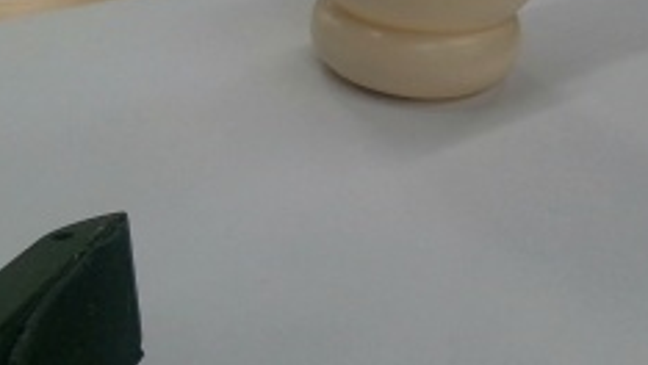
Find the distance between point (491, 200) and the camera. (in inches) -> About 8.9 inches
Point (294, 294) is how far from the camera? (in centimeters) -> About 18.4 centimeters
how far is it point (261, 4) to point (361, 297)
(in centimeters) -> About 24.6 centimeters
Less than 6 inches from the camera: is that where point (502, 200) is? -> Nope
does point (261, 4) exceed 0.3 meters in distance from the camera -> Yep
